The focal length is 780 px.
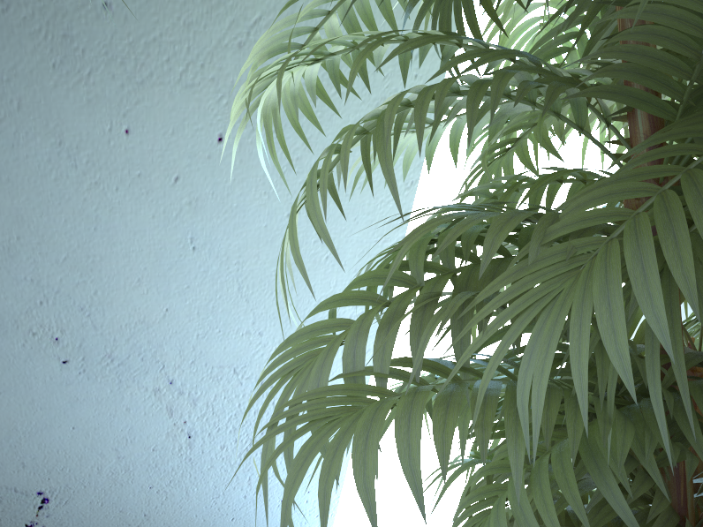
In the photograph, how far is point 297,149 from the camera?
4.90 ft

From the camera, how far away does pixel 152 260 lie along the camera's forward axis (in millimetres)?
1585

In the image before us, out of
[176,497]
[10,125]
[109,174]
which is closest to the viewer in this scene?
[10,125]

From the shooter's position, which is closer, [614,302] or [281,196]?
[614,302]

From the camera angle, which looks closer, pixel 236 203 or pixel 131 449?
pixel 236 203

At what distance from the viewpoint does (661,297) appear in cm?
40

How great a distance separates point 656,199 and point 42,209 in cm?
125

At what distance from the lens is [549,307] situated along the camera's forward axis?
0.43 m

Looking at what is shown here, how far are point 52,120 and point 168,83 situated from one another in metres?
0.21

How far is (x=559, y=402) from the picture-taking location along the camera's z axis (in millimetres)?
479

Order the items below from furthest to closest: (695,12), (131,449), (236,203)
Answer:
1. (131,449)
2. (236,203)
3. (695,12)

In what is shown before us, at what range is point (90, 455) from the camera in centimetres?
192

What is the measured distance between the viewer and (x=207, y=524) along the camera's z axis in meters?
2.22

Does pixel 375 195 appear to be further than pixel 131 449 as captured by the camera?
No

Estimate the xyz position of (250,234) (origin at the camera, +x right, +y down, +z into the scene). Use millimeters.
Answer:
(-205, -59, 1596)

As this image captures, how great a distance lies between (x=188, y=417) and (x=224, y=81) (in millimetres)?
893

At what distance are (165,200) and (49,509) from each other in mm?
1006

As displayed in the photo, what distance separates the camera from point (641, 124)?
621 millimetres

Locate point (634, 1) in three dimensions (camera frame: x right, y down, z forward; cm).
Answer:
(16, -14, 43)

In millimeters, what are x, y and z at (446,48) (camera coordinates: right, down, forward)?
(89, -201, 735)

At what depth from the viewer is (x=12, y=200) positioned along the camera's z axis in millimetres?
1432

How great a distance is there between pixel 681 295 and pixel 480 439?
0.33m

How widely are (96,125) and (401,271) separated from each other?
97 centimetres
